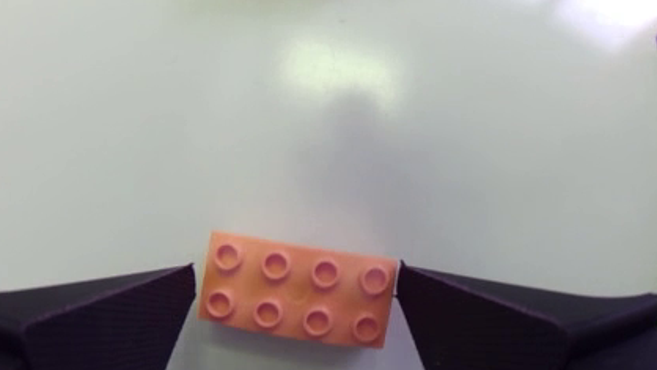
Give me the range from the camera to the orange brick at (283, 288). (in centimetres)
10.9 cm.
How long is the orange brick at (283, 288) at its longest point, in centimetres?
6.0 cm.
